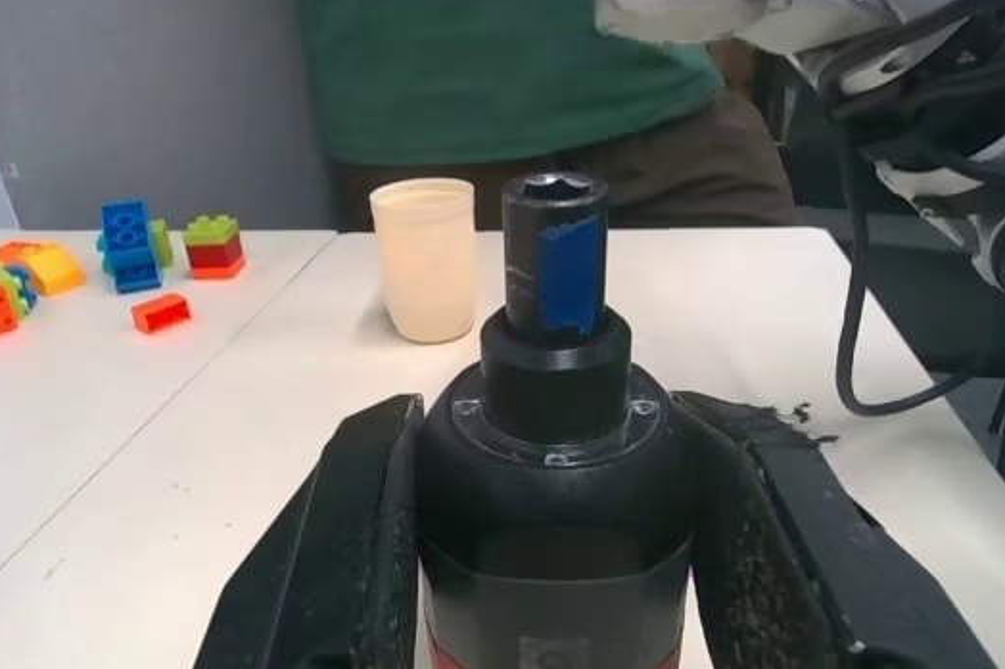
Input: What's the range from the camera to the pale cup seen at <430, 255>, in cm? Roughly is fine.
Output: Approximately 43 centimetres.
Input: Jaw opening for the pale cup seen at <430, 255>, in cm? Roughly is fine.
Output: Approximately 6 centimetres.
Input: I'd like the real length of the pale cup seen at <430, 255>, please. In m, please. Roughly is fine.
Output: Approximately 0.10 metres.
